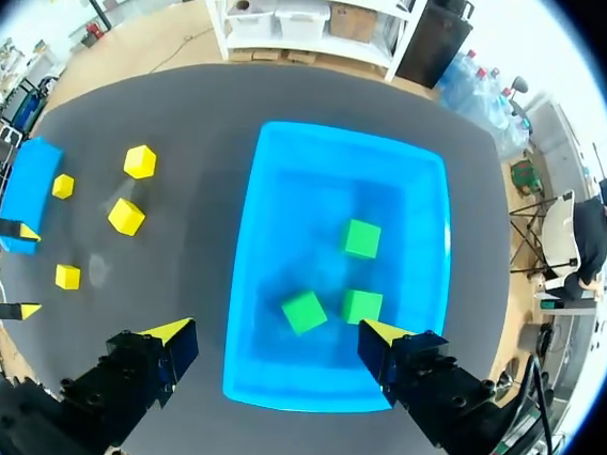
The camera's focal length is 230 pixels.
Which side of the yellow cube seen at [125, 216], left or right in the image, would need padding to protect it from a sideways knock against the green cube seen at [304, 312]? right
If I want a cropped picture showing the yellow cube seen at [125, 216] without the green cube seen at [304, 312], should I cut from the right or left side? right
